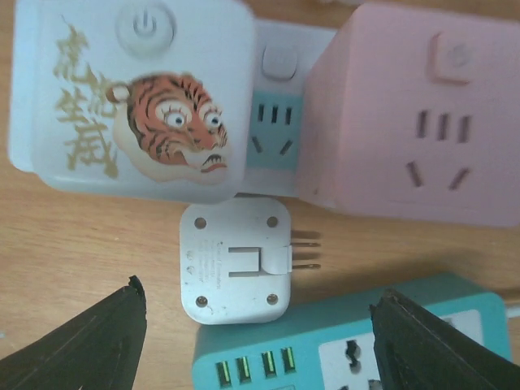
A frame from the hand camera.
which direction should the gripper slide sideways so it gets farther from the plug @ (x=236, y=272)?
right
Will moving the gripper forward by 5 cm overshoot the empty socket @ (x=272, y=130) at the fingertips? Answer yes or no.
no
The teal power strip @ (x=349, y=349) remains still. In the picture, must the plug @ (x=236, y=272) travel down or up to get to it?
down
